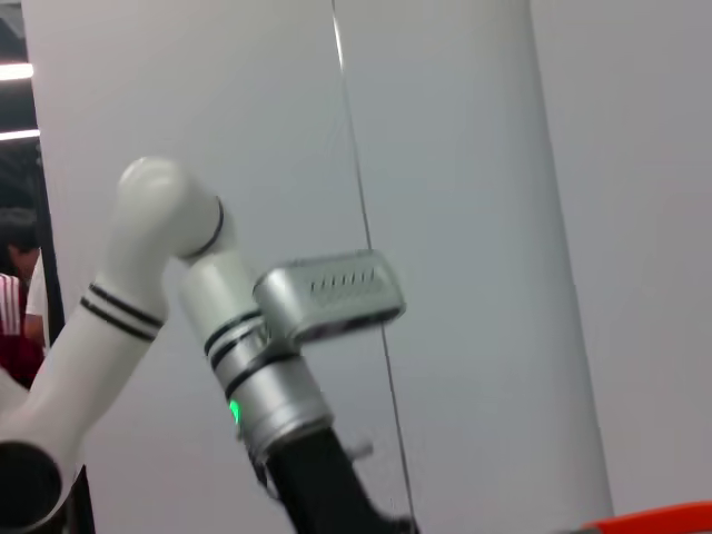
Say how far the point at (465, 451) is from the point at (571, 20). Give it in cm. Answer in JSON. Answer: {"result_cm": 56.2}
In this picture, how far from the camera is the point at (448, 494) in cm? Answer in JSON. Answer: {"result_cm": 87.8}
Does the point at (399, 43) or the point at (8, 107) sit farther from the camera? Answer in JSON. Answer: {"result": "point at (8, 107)"}
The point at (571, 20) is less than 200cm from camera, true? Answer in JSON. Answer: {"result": true}
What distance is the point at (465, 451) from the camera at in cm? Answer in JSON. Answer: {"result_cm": 88.2}
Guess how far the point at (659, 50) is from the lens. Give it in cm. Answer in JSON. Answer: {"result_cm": 75.7}
